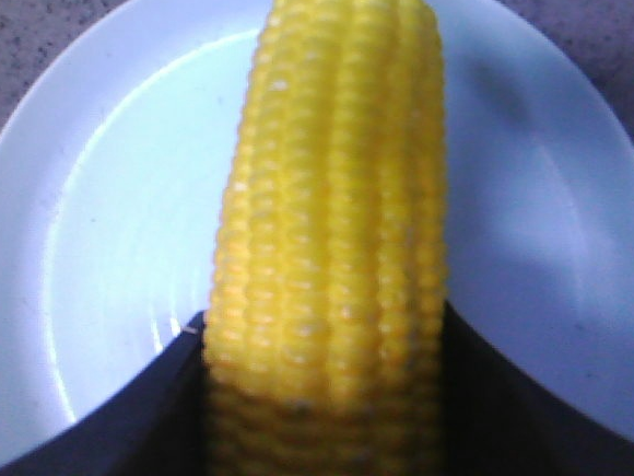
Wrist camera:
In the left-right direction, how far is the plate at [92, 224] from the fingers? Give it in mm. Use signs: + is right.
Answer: -71
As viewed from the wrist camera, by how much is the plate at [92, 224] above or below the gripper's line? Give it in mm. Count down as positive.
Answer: -6
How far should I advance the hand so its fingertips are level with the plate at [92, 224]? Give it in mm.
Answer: 53
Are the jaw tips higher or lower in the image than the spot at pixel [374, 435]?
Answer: higher
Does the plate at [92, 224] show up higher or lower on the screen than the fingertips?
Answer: higher
